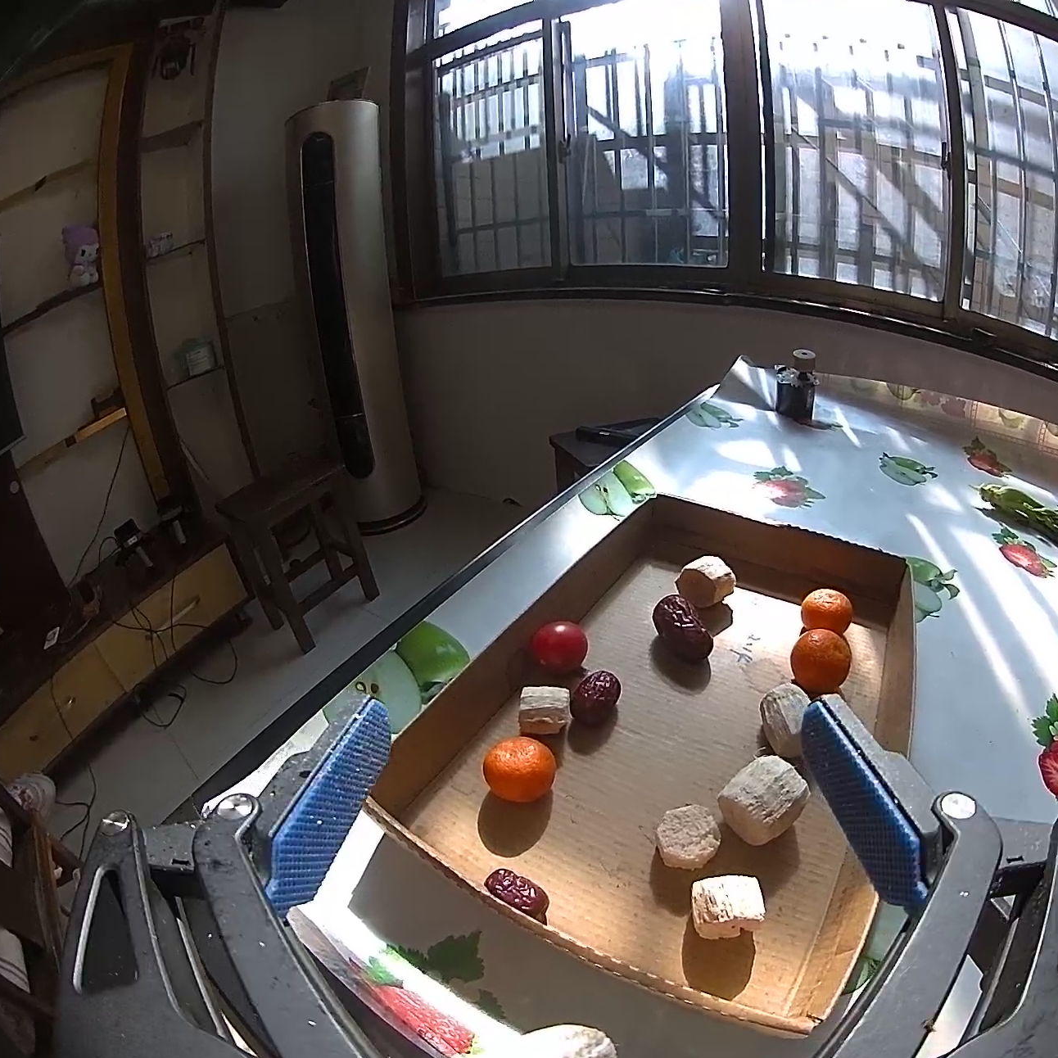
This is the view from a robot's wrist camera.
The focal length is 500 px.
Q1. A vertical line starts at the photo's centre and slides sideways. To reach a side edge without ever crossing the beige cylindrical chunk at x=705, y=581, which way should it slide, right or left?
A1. left

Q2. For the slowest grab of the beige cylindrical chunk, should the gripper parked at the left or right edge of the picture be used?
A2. left

